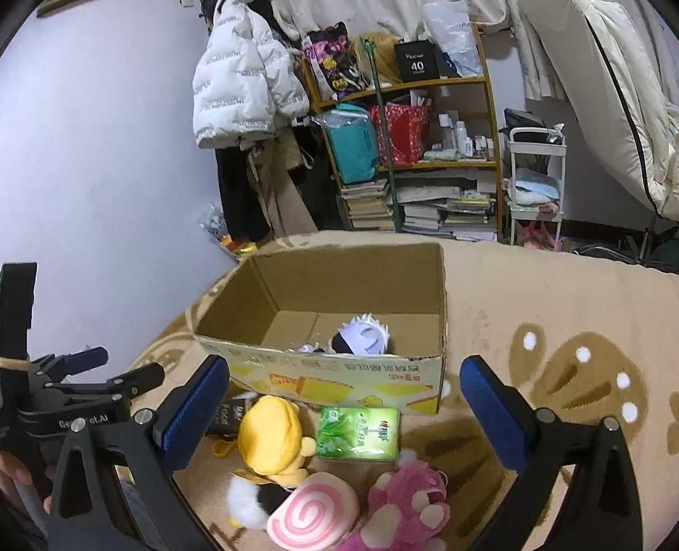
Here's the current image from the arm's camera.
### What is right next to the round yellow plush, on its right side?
A green tissue pack

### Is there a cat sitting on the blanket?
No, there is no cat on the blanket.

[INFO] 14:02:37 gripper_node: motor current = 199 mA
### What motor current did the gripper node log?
199 mA

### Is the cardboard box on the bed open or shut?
Open

### How far is the pink swirl cushion located at (311, 512) from me, looking through this camera, in centimetres?
15.1 cm.

